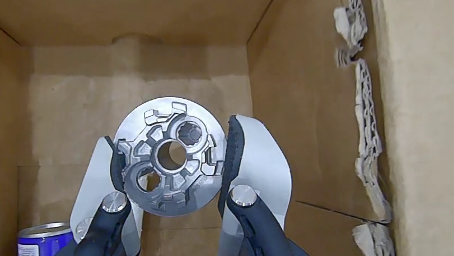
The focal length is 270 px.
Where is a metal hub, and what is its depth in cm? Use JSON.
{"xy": [160, 126], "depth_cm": 11.8}
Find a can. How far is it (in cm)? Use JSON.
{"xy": [38, 243], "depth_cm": 19.4}
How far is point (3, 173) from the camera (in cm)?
22.4
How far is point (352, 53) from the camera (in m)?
0.111
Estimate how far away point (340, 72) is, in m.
0.118
